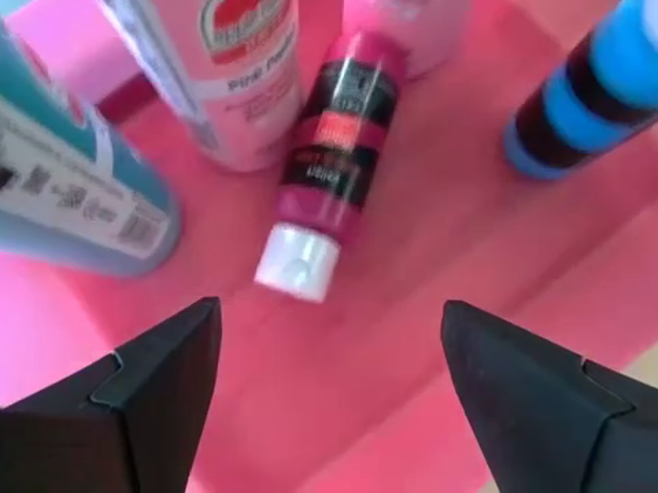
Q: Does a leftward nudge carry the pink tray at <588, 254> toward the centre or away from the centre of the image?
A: Toward the centre.
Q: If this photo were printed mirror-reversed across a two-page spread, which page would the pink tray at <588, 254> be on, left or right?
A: Left.
